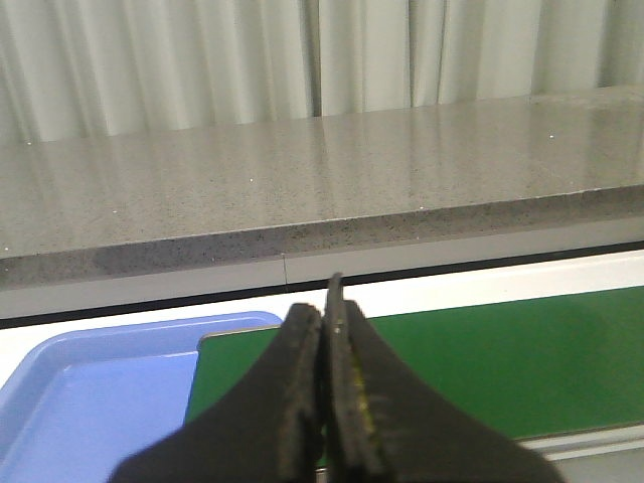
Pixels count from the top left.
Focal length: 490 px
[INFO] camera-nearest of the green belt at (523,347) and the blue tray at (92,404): The green belt.
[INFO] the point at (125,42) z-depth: 43 inches.
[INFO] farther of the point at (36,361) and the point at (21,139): The point at (21,139).
